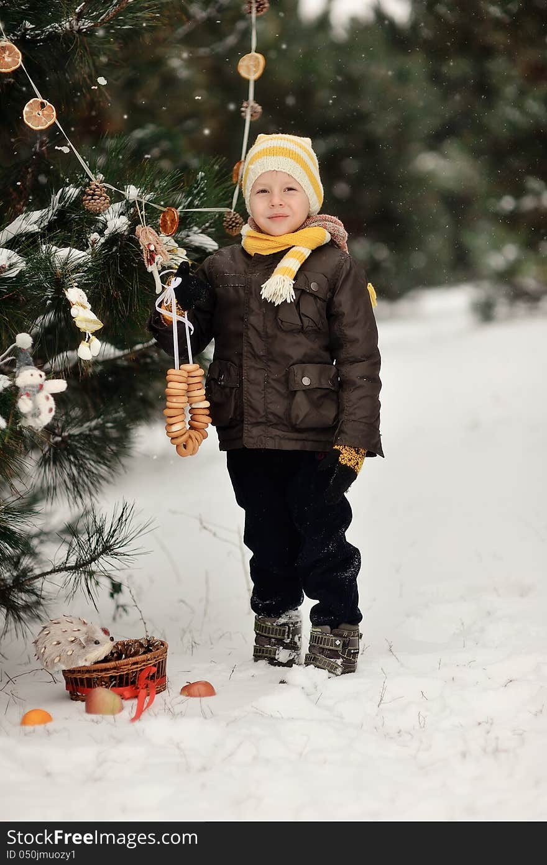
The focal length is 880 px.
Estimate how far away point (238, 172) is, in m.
3.37
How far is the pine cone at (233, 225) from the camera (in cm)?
323.0
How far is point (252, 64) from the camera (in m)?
3.35
